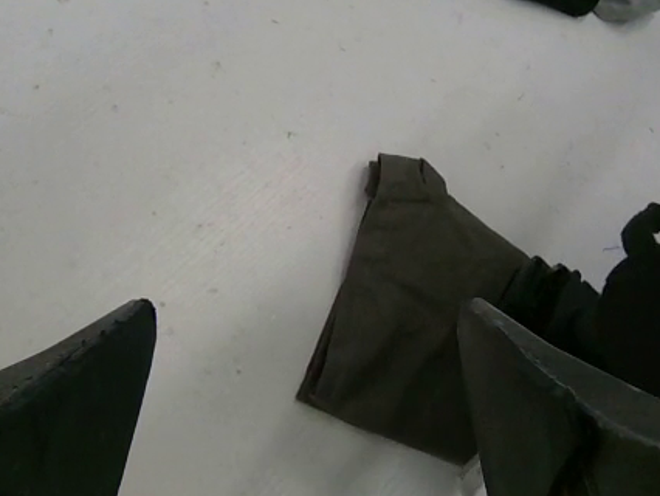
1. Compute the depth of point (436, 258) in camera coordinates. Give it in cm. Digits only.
40.9
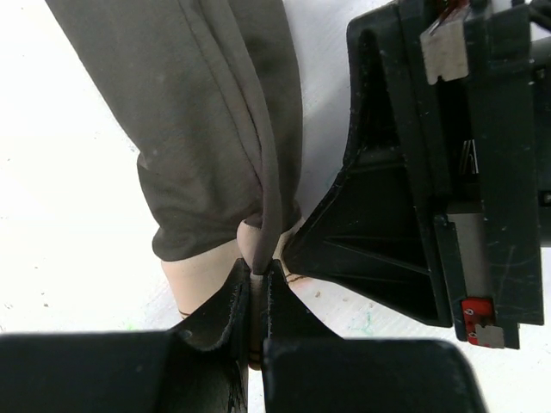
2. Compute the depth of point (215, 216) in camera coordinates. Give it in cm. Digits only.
15.2
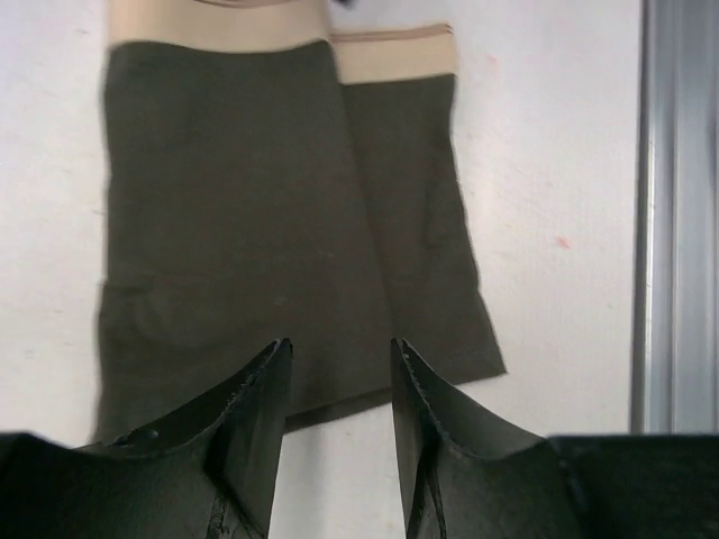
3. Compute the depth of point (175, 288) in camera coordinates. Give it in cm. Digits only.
22.4
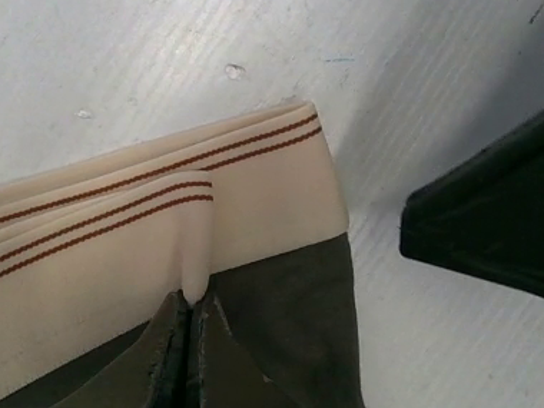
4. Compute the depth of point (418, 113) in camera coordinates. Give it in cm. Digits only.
15.5
